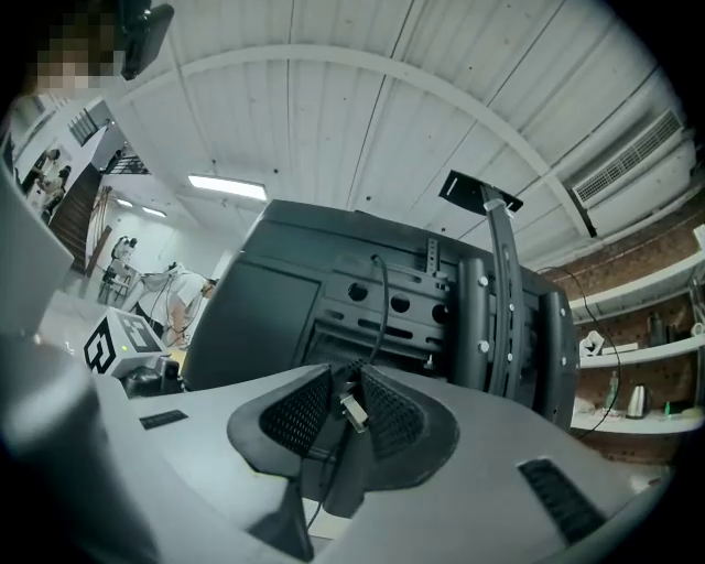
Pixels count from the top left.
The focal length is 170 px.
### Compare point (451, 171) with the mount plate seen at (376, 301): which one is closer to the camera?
The mount plate seen at (376, 301).

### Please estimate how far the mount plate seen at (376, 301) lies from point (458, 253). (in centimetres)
~32.4 centimetres.

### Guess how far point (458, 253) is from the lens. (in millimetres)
~405 millimetres.

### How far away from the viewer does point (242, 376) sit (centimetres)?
~27.1 centimetres.

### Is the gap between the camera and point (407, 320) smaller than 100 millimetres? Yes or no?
No.

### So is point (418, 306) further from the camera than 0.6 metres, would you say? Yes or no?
No.

